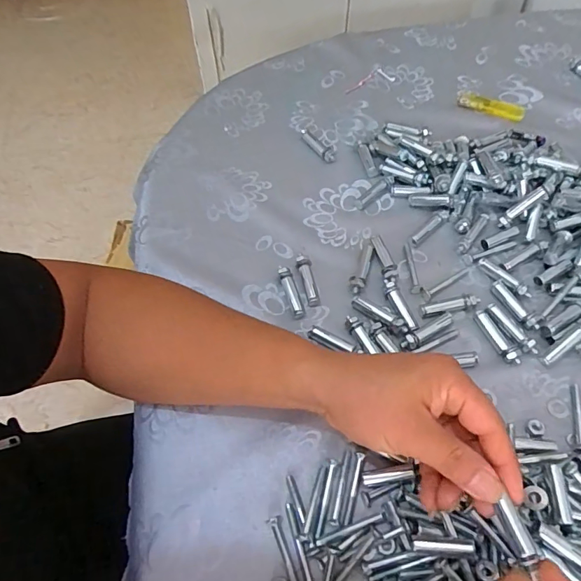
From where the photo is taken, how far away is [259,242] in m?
0.459

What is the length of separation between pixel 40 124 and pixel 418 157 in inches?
62.15

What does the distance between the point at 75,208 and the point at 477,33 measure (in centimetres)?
123.6

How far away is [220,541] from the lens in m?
0.327

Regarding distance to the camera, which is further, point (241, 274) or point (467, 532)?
point (241, 274)

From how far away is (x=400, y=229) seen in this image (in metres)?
0.462

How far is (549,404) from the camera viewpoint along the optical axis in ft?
1.225

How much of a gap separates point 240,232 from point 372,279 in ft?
0.477

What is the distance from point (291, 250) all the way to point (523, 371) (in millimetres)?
239

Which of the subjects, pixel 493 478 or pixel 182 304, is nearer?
pixel 493 478

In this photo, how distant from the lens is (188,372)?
0.325 metres

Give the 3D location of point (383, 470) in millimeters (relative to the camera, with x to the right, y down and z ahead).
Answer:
(71, 136, 340)

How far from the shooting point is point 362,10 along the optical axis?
1199mm

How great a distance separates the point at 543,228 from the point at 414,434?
302mm

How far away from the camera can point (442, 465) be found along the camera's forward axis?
0.268m

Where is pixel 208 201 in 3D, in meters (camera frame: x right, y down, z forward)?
(-0.089, -0.097, 0.484)

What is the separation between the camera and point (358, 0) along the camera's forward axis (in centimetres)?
117.6

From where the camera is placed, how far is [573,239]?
1.468 ft

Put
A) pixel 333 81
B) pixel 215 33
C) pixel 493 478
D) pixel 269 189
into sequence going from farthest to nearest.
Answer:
1. pixel 215 33
2. pixel 333 81
3. pixel 269 189
4. pixel 493 478

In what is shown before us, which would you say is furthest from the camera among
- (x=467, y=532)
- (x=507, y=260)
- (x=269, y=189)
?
(x=269, y=189)

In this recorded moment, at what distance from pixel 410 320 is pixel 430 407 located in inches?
5.28

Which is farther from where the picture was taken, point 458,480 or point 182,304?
point 182,304

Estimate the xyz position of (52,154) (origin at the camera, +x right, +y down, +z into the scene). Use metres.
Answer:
(-0.819, -0.469, 1.542)
